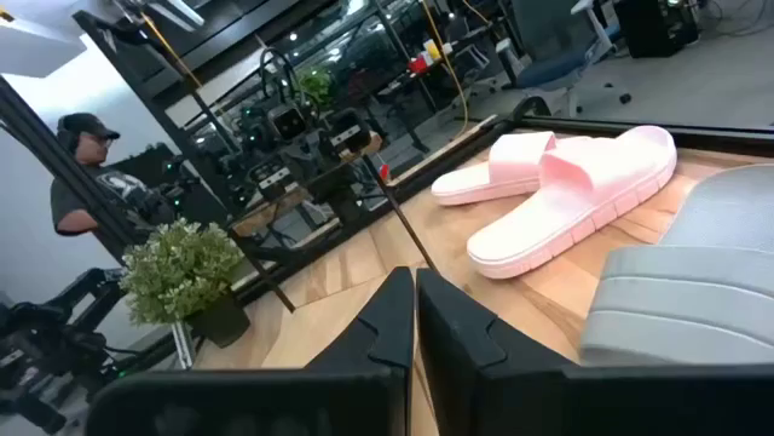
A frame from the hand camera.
Could you work out the 3D offset from the gripper's fingertips to the soft light-pink slip-on sandal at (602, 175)? Three numbers please, in cm, along the camera axes: x right, y down, z forward.
(19.3, -5.5, 26.0)
Compute the offset of the grey slide from the fingertips (where they meet when closed) in the camera frame, x right, y down, z forward, in cm.
(14.2, 3.1, 9.2)
